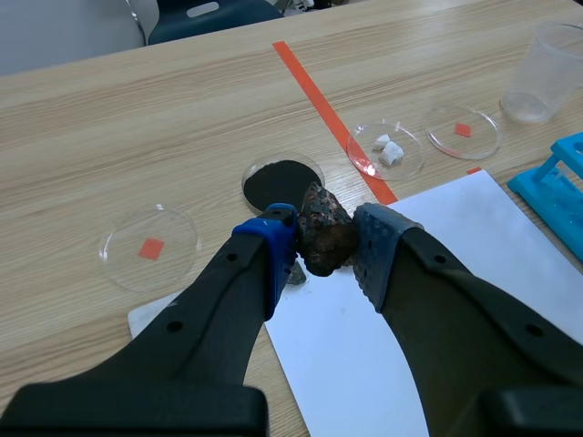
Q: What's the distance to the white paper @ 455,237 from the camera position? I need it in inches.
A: approx. 14.1 in
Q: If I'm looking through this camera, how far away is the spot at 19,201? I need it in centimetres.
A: approx. 36.5 cm
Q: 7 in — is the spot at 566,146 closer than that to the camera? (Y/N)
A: N
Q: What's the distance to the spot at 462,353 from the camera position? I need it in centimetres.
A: approx. 8.5 cm
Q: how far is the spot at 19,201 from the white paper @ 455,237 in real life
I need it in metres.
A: approx. 0.446 m
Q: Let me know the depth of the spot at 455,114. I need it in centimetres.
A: approx. 45.7 cm
